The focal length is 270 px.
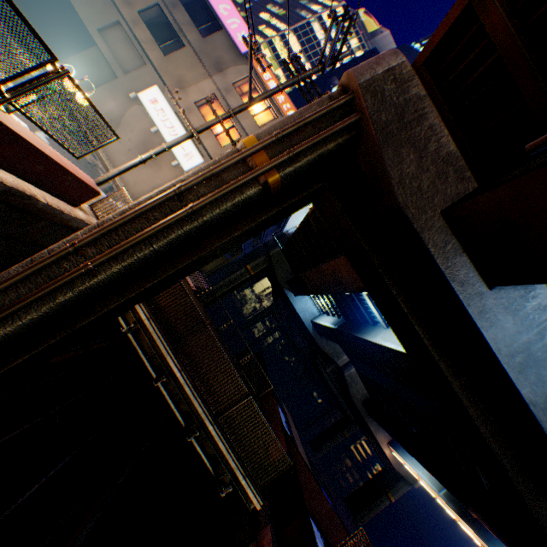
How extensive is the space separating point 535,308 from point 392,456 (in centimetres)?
3330

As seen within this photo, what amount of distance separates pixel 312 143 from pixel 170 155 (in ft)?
48.5

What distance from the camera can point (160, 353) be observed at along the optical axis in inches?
331

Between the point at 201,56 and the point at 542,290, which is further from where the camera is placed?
the point at 201,56

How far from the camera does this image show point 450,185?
21.5 feet

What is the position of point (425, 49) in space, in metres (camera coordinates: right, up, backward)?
(3.51, 5.16, -6.32)

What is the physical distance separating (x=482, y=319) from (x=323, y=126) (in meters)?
6.00

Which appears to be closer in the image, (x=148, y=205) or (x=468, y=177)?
(x=148, y=205)

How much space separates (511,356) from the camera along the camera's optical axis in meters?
6.32

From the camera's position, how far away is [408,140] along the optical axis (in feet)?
21.5

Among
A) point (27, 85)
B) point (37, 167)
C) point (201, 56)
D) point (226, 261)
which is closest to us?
point (27, 85)

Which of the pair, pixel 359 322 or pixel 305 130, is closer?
pixel 305 130

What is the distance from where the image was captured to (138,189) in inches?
703

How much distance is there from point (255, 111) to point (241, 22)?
6.16 m

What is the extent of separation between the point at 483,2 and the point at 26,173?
30.5ft

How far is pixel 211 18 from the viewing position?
66.0 feet

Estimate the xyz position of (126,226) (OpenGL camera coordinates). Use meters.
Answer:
(-3.44, 1.09, -6.39)

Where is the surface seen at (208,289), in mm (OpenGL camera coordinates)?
(-4221, -1021, -17656)

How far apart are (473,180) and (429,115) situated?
6.26 ft

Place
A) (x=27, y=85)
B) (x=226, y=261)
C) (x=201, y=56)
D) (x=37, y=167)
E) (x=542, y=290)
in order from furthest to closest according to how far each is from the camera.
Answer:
1. (x=226, y=261)
2. (x=201, y=56)
3. (x=542, y=290)
4. (x=37, y=167)
5. (x=27, y=85)

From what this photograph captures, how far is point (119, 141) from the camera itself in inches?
709

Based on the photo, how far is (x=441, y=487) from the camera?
2362cm

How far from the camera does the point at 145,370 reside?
74.0 ft
